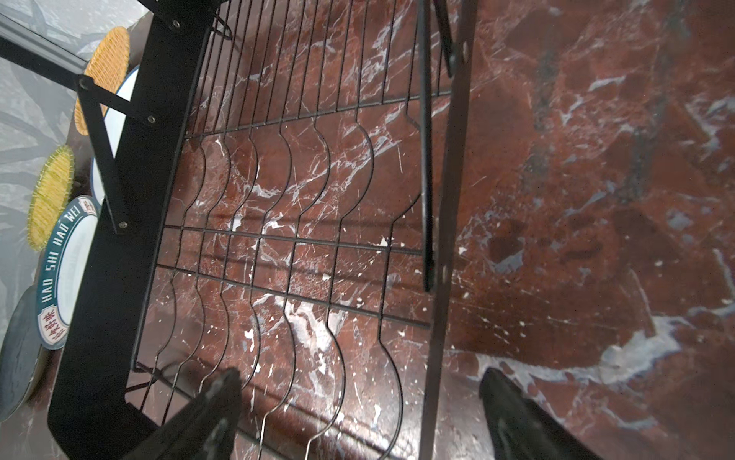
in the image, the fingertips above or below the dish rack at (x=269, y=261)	below
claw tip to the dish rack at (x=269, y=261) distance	0.156 m
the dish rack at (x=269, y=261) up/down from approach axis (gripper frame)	down 0.035 m
